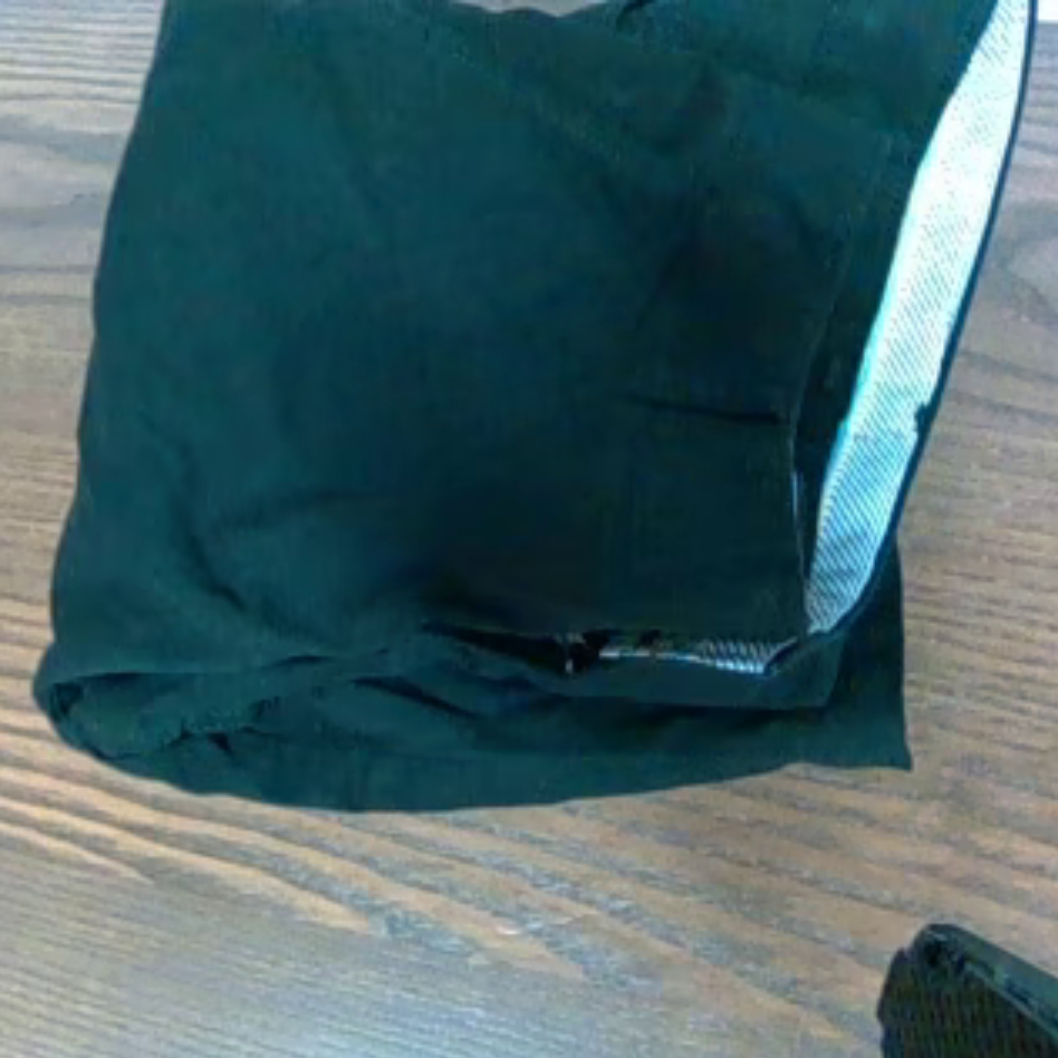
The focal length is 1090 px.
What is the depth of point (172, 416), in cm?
32.5
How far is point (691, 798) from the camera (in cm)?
32.3
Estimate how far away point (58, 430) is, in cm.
39.6
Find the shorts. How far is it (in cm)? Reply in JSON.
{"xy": [436, 369], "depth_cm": 31.5}
